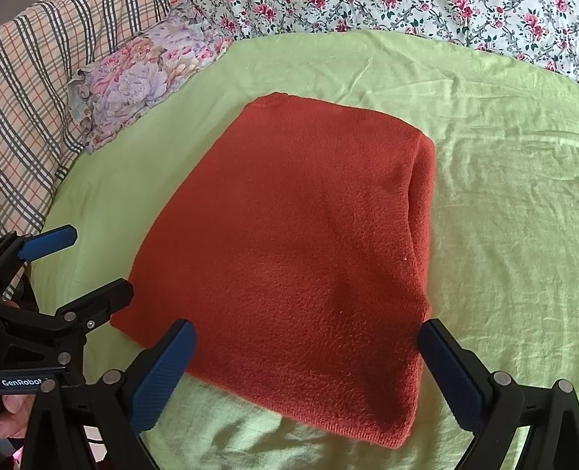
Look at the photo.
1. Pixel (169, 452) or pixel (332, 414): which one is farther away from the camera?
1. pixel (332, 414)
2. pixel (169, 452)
2
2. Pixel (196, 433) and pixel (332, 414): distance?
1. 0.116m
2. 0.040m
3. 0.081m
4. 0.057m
1
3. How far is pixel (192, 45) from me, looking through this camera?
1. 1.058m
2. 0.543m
2
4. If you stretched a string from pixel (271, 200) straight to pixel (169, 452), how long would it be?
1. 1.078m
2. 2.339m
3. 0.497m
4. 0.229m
4
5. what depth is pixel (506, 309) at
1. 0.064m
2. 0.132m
2
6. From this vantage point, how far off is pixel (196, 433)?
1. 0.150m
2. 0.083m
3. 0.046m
1
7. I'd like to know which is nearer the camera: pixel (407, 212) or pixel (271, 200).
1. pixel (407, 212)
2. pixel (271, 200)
1
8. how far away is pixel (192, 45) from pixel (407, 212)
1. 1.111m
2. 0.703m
2
